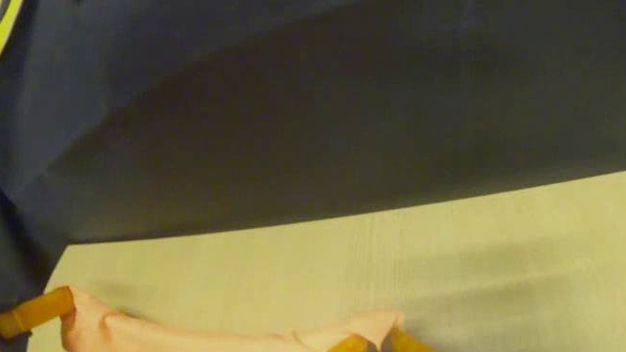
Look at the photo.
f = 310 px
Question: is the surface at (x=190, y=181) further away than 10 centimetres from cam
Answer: yes

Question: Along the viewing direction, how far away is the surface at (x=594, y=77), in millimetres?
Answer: Close to 144 millimetres.

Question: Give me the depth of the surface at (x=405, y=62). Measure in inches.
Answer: Somewhere near 7.3 inches.

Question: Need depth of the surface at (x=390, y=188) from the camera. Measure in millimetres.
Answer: Somewhere near 255 millimetres.

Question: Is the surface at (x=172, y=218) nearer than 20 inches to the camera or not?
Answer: yes

